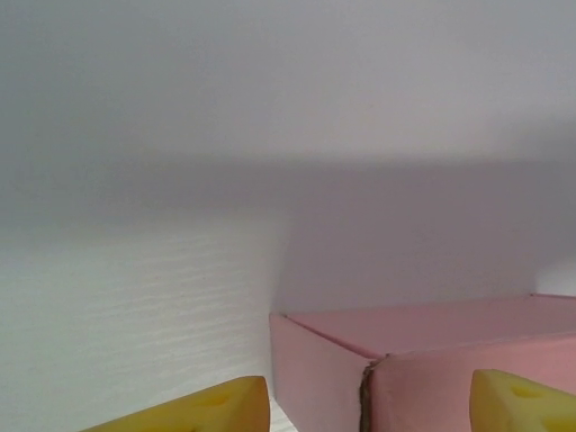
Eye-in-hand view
Report fingertip-to-paper box at pixel (x=374, y=380) range.
Options: 2.6 cm | 1.5 cm
1.5 cm

